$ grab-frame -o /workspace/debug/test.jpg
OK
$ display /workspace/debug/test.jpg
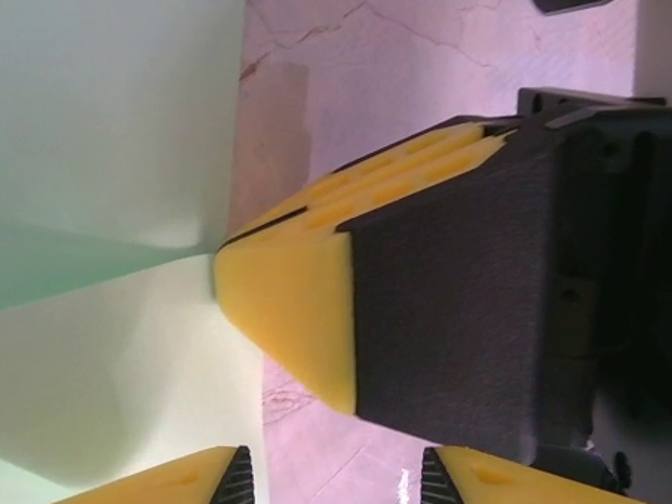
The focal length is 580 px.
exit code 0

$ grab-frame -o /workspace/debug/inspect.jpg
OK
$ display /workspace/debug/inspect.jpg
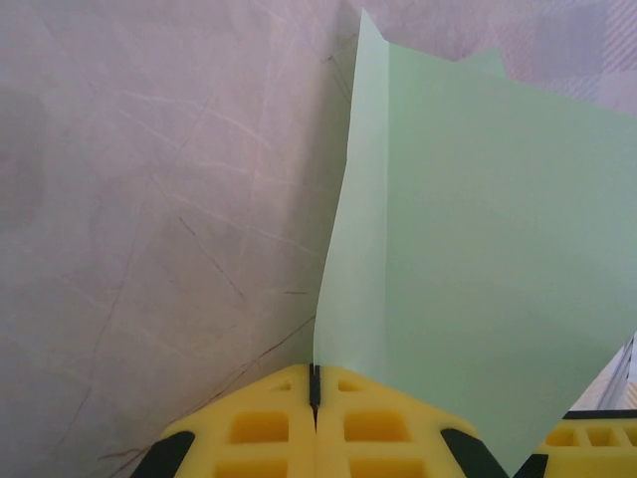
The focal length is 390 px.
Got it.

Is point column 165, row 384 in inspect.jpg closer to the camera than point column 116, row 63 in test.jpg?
Yep.
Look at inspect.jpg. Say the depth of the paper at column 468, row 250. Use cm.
10.8 cm.
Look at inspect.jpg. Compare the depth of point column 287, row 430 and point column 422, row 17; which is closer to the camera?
Point column 287, row 430.
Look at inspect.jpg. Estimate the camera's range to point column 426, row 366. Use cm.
10.9 cm.
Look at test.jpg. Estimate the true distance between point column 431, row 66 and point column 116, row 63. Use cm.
11.8 cm.
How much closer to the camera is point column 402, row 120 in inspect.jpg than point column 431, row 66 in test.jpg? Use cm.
8.7 cm.
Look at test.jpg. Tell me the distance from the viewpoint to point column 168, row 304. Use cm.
12.4 cm.
